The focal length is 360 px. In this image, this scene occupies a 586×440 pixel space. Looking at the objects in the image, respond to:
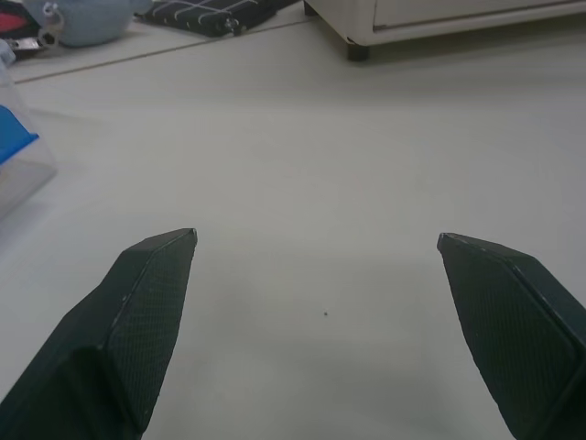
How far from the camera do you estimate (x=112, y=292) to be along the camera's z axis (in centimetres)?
6.5

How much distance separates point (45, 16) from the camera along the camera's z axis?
294 mm

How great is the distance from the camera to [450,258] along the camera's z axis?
0.306 ft

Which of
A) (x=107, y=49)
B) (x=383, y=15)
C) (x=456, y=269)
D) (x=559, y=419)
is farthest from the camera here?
(x=107, y=49)

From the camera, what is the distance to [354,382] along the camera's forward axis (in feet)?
0.316

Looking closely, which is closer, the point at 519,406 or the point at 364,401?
the point at 519,406

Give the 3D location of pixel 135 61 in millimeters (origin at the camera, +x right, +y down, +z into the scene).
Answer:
(-129, -131, 292)

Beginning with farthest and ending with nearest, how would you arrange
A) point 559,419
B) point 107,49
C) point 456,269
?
point 107,49, point 456,269, point 559,419

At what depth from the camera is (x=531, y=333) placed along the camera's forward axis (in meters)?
0.064

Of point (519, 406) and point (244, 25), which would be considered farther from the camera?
point (244, 25)

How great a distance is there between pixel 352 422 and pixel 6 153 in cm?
17.3

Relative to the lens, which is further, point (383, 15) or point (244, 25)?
point (244, 25)

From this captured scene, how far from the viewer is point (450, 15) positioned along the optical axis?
22.9 centimetres

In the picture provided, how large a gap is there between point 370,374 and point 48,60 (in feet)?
1.176

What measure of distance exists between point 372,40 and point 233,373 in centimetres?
22.2

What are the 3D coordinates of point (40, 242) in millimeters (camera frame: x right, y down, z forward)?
(-104, 9, 148)

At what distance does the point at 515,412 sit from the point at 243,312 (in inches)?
2.76

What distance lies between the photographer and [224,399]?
9.2cm

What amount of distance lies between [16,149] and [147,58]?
0.567 ft

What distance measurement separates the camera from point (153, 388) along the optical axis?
0.232 ft

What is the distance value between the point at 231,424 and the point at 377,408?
0.120 feet

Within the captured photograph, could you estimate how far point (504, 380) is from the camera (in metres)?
0.070

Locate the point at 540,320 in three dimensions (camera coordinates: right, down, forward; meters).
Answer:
(0.043, 0.017, 0.062)
